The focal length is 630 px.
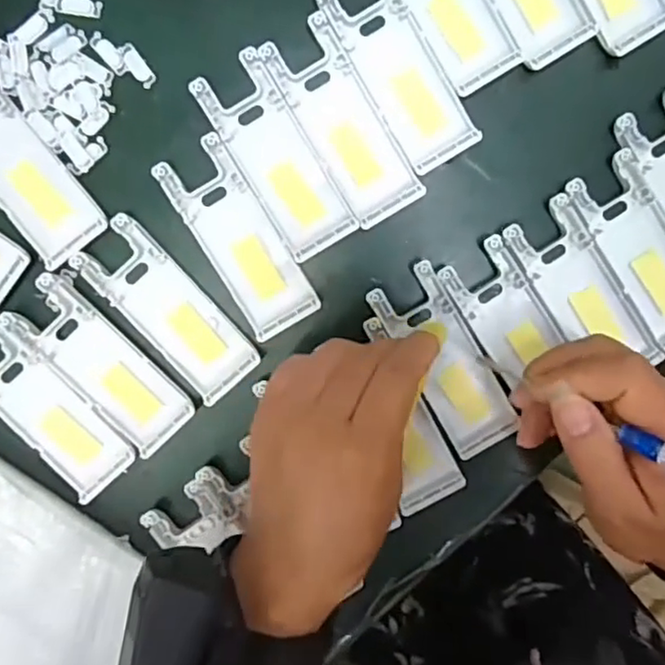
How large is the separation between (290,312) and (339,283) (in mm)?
31

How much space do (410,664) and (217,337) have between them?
0.44 metres

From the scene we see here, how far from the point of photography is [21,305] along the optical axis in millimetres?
335

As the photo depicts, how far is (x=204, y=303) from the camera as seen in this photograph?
1.117 ft

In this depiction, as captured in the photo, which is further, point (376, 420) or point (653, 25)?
point (653, 25)

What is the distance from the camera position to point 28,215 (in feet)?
1.08

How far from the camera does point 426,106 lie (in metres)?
0.32

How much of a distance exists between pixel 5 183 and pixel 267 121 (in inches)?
5.45

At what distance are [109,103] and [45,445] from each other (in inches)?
7.31

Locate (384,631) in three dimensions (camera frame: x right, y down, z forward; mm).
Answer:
(56, 312, 675)

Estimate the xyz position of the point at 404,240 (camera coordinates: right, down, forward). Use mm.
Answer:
(40, -51, 339)

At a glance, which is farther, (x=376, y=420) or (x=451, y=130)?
(x=451, y=130)

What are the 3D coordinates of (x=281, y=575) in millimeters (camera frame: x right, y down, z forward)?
(-21, 104, 279)

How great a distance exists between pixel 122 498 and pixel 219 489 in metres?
0.06

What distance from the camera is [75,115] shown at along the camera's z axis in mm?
322

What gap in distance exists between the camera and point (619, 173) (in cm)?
32.1

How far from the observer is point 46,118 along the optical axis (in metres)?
0.32

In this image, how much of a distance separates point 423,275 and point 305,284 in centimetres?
6.3

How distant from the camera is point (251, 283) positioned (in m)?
0.34

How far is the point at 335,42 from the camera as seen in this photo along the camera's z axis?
312mm

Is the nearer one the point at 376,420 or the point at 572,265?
the point at 376,420
